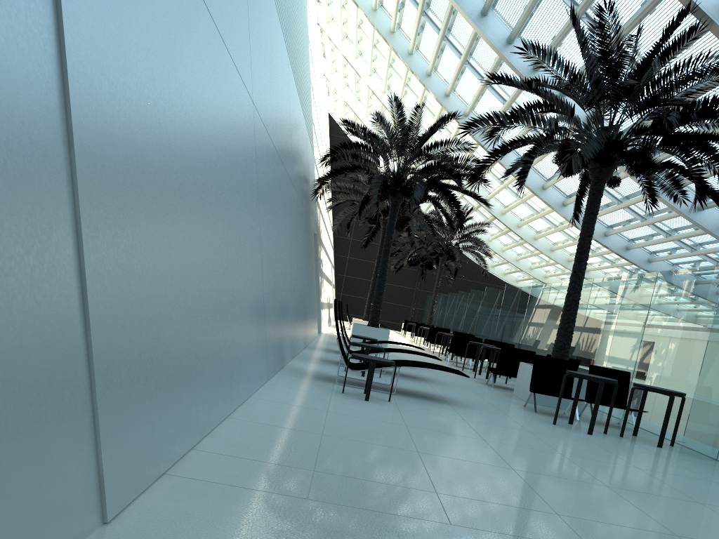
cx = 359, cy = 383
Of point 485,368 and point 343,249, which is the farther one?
point 343,249

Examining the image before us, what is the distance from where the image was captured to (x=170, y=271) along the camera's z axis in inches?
143

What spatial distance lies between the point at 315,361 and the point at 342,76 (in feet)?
84.1

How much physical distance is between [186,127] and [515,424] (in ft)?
17.7

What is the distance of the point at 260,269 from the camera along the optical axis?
7236 millimetres

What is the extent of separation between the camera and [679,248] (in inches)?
823

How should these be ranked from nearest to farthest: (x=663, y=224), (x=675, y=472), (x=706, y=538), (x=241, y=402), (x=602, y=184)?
1. (x=706, y=538)
2. (x=241, y=402)
3. (x=675, y=472)
4. (x=602, y=184)
5. (x=663, y=224)

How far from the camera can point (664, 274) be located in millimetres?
10323

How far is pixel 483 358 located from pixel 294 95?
7.44 m

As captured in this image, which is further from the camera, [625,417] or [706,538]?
[625,417]

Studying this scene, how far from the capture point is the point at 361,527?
10.3 feet

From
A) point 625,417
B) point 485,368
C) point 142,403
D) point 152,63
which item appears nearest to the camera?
point 142,403

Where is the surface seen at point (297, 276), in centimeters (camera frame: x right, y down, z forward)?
(-124, -215, 1224)

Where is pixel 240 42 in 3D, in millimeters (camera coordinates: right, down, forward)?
(-1248, -3576, 6419)

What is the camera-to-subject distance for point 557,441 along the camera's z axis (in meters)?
7.10

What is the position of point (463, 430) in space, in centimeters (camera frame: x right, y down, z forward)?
(112, 51, 665)

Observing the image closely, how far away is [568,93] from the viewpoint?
11154 millimetres

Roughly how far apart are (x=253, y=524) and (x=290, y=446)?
1.63 m

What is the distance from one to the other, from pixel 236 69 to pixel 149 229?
371 cm

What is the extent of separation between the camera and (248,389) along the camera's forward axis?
6181mm

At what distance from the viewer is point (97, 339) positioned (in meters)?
2.57

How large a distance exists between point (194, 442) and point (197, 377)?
0.45 metres

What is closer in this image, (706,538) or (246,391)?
(706,538)
